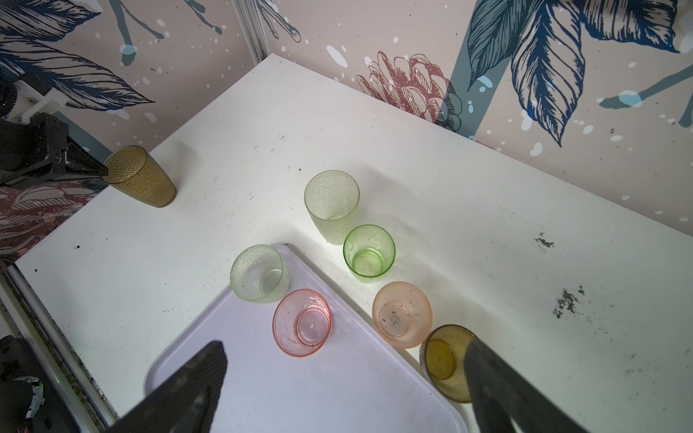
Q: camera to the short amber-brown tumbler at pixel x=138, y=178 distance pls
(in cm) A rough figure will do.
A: 41
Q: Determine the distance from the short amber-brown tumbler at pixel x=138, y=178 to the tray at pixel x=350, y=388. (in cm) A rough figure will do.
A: 46
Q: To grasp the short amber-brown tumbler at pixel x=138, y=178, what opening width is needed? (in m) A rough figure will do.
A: 0.07
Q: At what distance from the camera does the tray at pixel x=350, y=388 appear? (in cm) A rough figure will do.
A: 33
